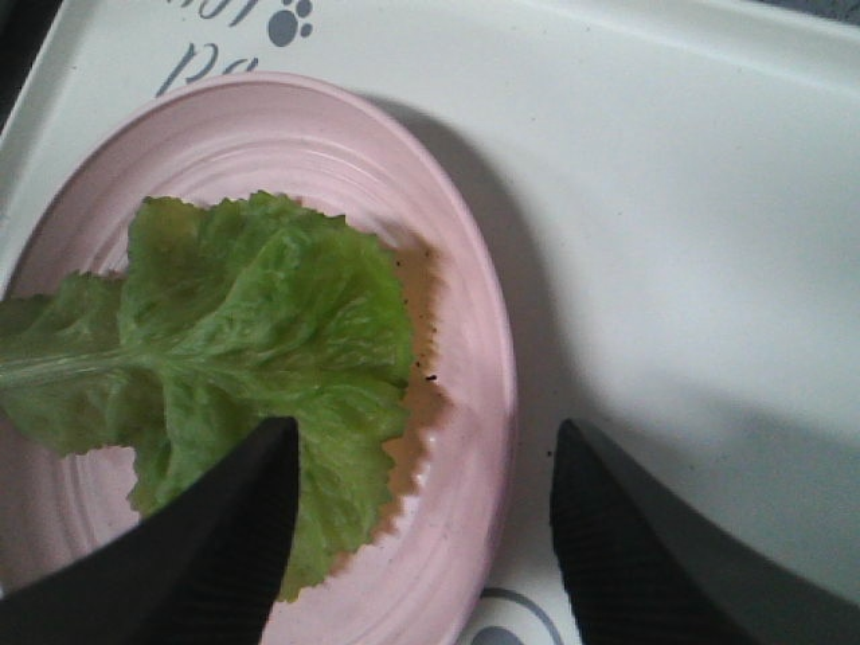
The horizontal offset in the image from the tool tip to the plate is 6.1 cm to the left.
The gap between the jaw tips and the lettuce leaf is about 8.2 cm.
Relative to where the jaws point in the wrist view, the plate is 4.3 cm up.
